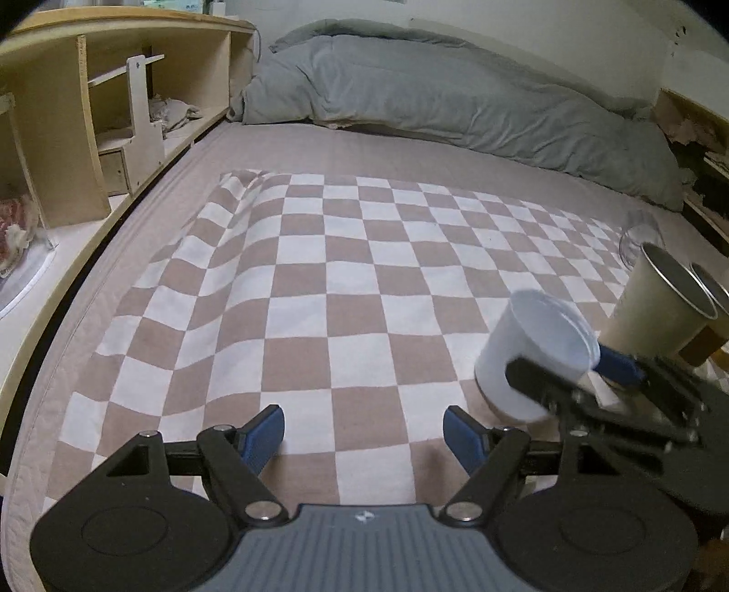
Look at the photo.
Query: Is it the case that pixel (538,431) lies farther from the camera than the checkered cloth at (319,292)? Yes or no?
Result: No
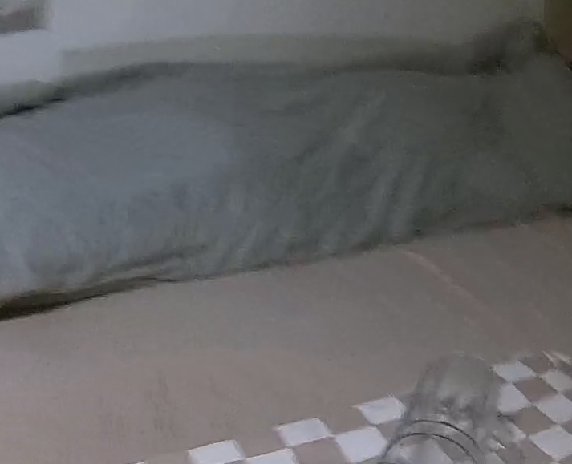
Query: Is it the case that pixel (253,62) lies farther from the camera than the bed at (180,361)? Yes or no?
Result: Yes
